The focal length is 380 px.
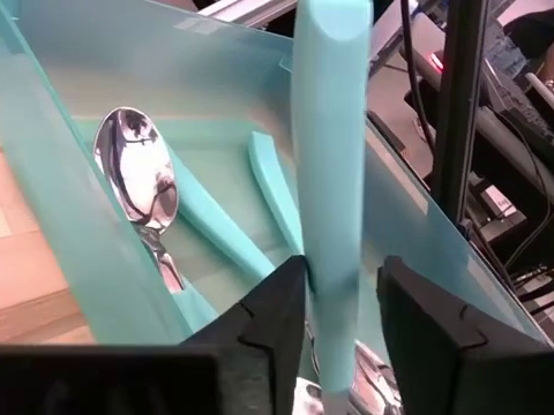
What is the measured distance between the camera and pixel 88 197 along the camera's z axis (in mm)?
115

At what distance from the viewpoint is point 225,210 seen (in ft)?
0.707

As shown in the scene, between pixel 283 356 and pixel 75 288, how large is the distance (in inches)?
4.24

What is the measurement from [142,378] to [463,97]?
235mm

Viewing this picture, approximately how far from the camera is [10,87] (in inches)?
5.17

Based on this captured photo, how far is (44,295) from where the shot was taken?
5.59 inches

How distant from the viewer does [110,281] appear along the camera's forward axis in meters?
0.125

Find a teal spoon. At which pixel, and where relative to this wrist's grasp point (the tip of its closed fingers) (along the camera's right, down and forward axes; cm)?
[331,173], offset (-0.5, -2.7, -2.2)

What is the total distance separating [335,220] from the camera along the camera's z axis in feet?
0.300

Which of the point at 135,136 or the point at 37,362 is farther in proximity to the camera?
the point at 135,136

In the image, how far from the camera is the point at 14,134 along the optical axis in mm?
144

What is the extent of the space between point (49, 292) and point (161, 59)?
0.130 meters

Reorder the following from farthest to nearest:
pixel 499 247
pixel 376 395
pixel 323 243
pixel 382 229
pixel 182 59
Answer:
pixel 499 247, pixel 382 229, pixel 182 59, pixel 376 395, pixel 323 243

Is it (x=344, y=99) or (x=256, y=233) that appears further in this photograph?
(x=256, y=233)

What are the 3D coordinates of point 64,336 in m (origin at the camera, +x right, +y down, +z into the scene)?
(-0.077, 0.047, 0.140)

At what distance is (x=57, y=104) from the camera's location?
110 millimetres

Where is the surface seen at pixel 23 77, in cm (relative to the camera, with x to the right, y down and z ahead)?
(-7.8, -4.0, 12.0)

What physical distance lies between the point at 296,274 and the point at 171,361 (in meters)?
0.056
